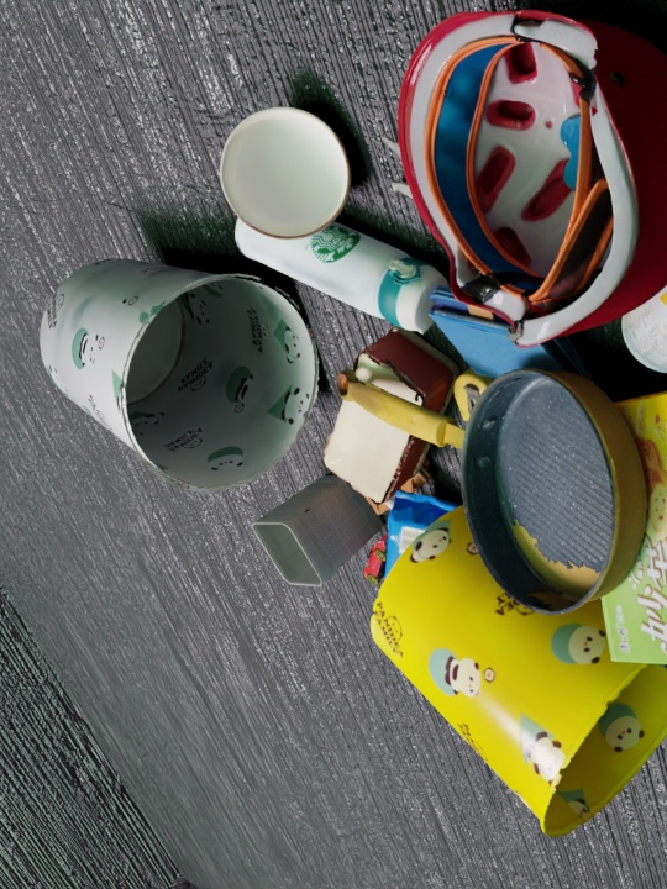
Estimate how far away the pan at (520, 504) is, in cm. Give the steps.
Opposite edges: (351, 371), (552, 613)
True size across the view: about 26.6 cm
Size in the image = sqrt((552 - 351)^2 + (613 - 371)^2) = 315 px
Focal length: about 1130 px
Distance from the camera = focal length * true size / size in the image = 1130 * 26.6 / 315 = 95.4 cm
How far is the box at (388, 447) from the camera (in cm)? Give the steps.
Opposite edges: (421, 338), (355, 491)
True size across the view: about 16.4 cm
Size in the image = sqrt((421 - 355)^2 + (491 - 338)^2) = 167 px
Distance from the camera = focal length * true size / size in the image = 1130 * 16.4 / 167 = 111.0 cm
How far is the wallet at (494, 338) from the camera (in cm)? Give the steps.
Opposite edges: (431, 307), (587, 374)
True size across the view: about 14.4 cm
Size in the image = sqrt((587 - 431)^2 + (374 - 307)^2) = 170 px
Distance from the camera = focal length * true size / size in the image = 1130 * 14.4 / 170 = 95.7 cm
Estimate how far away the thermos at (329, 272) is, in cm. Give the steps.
Opposite edges: (235, 221), (432, 308)
True size across the view: about 19.9 cm
Size in the image = sqrt((432 - 235)^2 + (308 - 221)^2) = 215 px
Distance from the camera = focal length * true size / size in the image = 1130 * 19.9 / 215 = 104.6 cm
